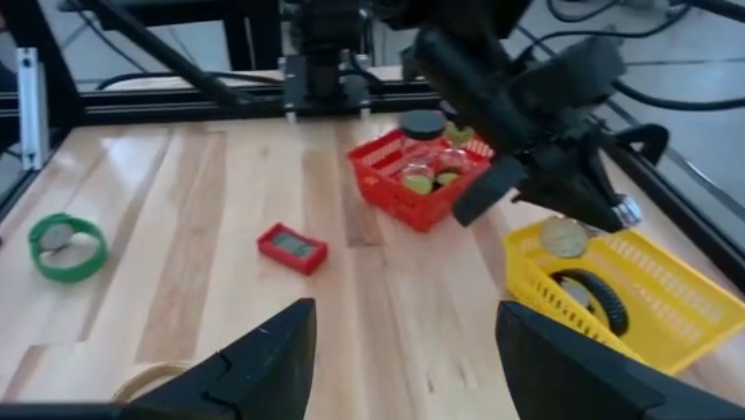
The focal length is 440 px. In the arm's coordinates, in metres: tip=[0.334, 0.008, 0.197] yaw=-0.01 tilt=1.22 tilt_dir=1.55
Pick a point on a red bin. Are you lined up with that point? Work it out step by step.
Red bin: at (386, 188)
Going straight down, the gripper lands: below the image
Offset right in the image ≈ 0.012 m
Offset up in the image ≈ 0.303 m
Image right, in the arm's axes = (cos(yaw), sin(yaw)) = (cos(-0.01), sin(-0.01)) = (1.000, -0.010)
Image up, in the arm's axes = (-sin(yaw), cos(yaw)) = (0.010, 1.000)
Move = offset right × image right + offset up × image up = 0.012 × (1.000, -0.010) + 0.303 × (0.010, 1.000) = (0.015, 0.303) m
New position = tip + move = (0.334, 0.008) + (0.015, 0.303) = (0.349, 0.311) m
Length of the move = √(0.015² + 0.303²) = 0.303 m
Lined up (within 0.02 m)? 0.303 ≥ 0.02, so no
